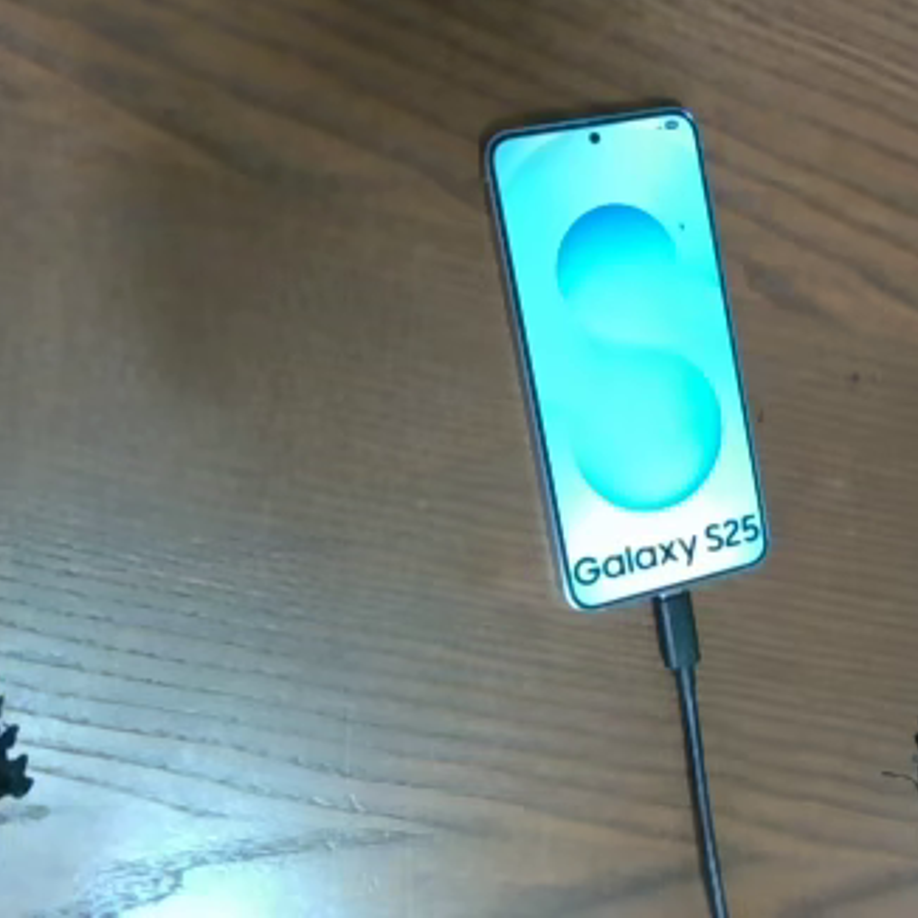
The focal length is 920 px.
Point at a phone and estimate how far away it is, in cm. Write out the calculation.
Position in the image: (598, 175)
Opposite edges: (586, 117), (668, 588)
Size in the image = sqrt((668 - 586)^2 + (588 - 117)^2) = 478 px
Actual size: about 14.5 cm
Distance = focal length * actual size / size in the image = 920 * 14.5 / 478 = 27.9 cm
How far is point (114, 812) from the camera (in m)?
0.251
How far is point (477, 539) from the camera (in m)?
0.275
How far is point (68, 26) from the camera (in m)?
0.244
